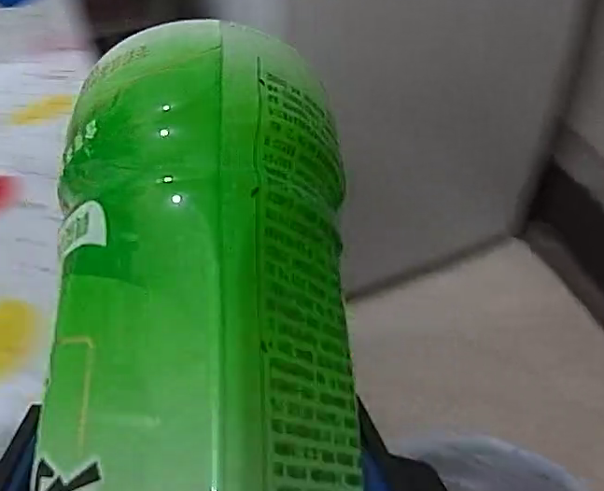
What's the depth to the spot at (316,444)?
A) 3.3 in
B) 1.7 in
A)
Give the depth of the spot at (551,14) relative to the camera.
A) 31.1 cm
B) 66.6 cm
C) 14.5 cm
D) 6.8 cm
B)
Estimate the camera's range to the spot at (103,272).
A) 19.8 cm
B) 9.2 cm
B)
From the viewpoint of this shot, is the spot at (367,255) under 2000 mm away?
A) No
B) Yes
B)
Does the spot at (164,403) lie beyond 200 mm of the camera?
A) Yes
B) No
B)
